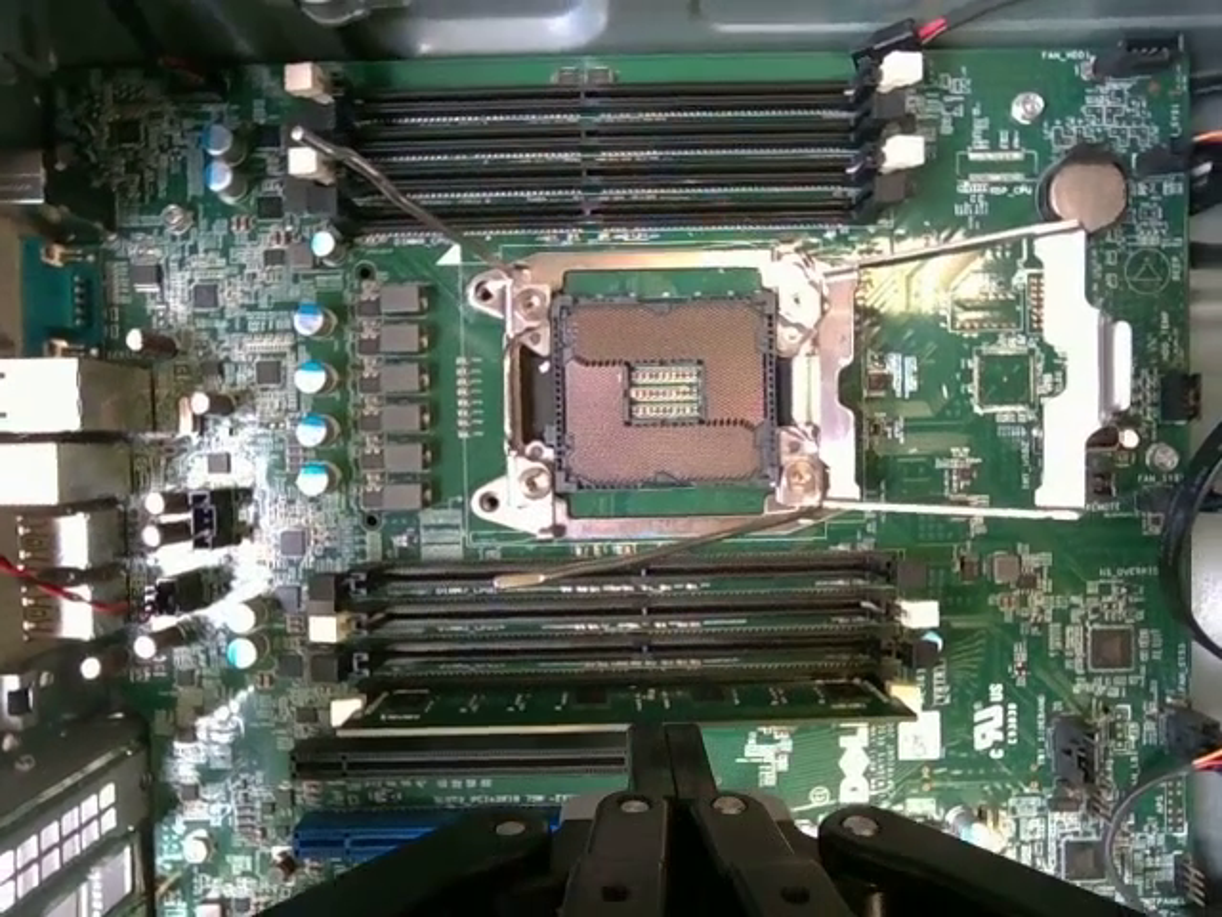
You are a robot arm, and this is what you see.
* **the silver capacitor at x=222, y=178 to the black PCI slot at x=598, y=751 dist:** 17.9 centimeters
